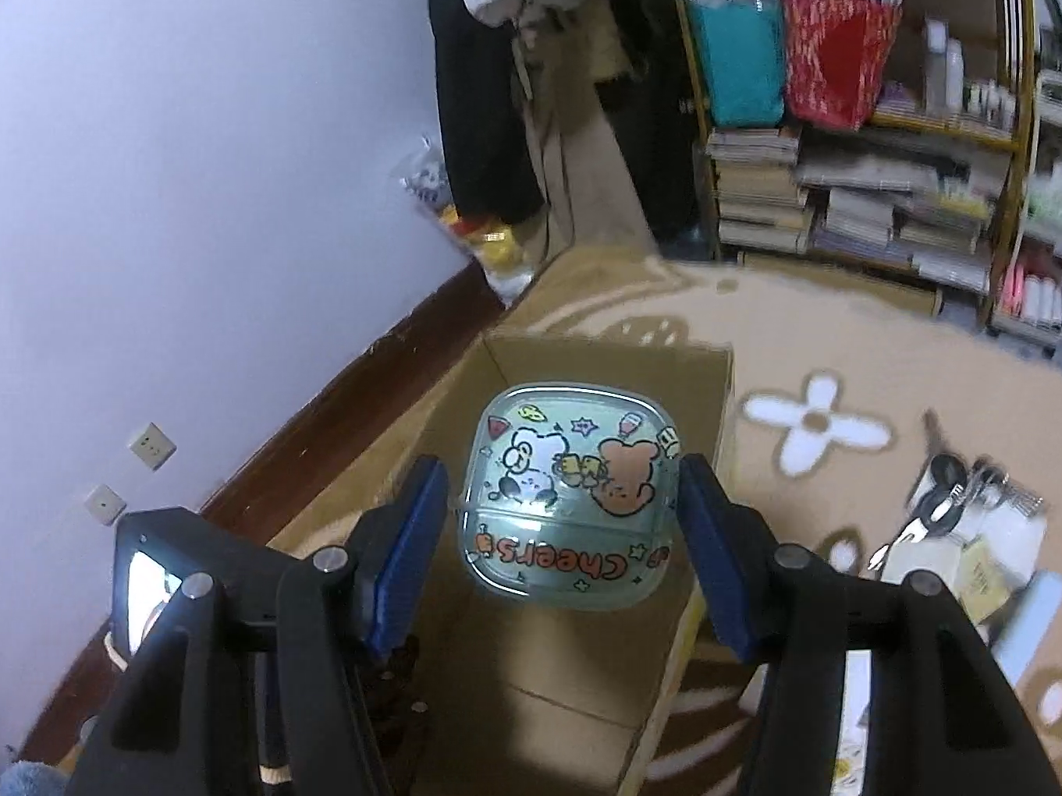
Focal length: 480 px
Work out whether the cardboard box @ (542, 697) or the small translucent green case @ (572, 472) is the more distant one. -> the cardboard box
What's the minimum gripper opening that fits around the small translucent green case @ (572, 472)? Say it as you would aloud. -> five centimetres
